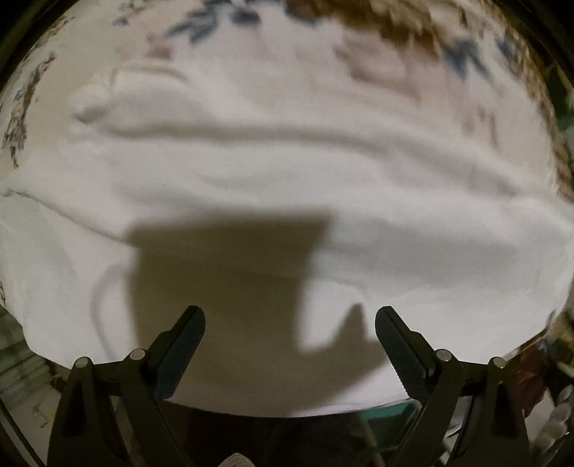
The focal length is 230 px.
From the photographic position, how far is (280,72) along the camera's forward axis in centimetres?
14.8

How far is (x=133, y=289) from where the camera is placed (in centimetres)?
14.2

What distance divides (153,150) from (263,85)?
0.105 metres

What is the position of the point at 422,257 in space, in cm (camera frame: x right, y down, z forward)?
(10.0, 1.7, 14.6)

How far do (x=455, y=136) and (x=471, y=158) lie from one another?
0.024 metres

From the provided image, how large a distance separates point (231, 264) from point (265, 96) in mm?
129

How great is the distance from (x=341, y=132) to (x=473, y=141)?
130 millimetres

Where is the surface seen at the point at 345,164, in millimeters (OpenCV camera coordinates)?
(44, -53, 164)

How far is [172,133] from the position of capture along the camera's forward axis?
0.158 metres

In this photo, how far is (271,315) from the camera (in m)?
0.147

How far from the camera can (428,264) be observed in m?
0.146

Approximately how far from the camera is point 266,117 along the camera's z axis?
6.22 inches

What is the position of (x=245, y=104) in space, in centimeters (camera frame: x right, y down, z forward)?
(-3.3, -10.1, 15.5)

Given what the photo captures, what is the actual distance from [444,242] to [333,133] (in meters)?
0.122

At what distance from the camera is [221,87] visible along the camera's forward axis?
0.492ft

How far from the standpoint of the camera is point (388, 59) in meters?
0.141

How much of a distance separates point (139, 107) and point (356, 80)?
0.188 metres

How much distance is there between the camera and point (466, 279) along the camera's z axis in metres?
0.148
